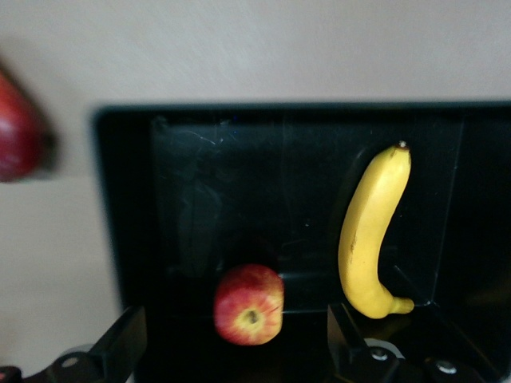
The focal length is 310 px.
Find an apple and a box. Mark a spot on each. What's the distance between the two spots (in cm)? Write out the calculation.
Apple: pixel (249, 295), depth ~ 27.1 cm
Box: pixel (213, 187), depth ~ 30.4 cm
Difference in the image plane ~ 10.2 cm
Depth difference = 30.4 - 27.1 = 3.3 cm
Straight-line distance = sqrt(difference in the image plane**2 + depth difference**2) = sqrt(10.2**2 + 3.3**2) = 10.7 cm
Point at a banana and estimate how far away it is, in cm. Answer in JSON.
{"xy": [382, 185], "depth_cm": 27.6}
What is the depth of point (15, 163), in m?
0.244
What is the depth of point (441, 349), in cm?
29.9
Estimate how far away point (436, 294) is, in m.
0.349
